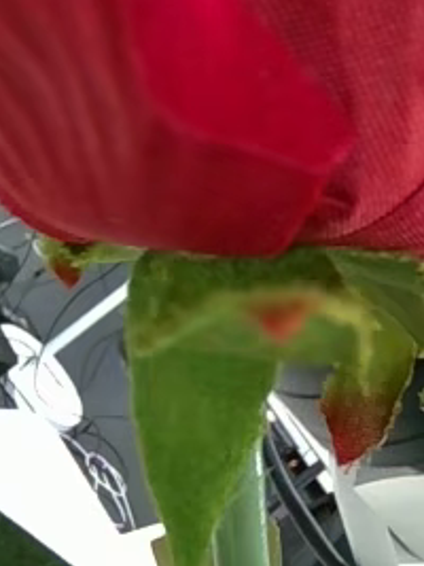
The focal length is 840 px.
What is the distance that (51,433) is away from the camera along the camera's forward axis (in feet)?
3.433

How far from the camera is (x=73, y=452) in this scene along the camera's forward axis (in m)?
2.949

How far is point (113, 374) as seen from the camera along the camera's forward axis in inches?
148.63

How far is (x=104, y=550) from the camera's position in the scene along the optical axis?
37.76 inches

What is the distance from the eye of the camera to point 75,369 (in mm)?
3442
